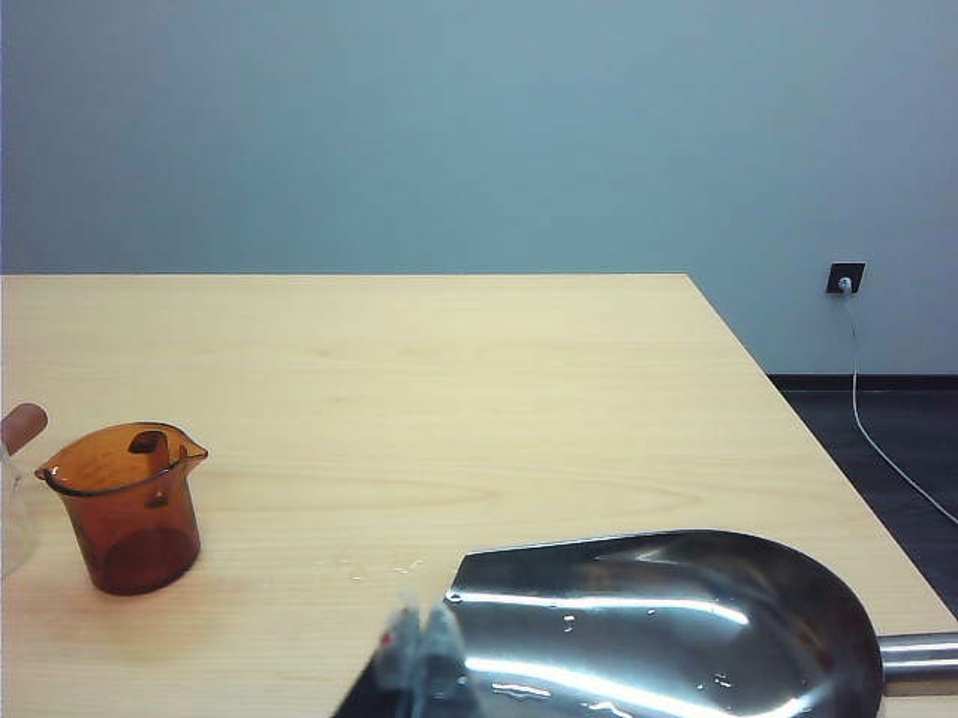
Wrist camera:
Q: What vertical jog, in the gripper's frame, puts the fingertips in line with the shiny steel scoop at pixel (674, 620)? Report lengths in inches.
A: down by 5.8
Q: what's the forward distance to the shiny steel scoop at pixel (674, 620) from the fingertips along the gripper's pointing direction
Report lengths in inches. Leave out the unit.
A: 4.5
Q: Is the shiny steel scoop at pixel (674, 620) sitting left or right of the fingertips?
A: right
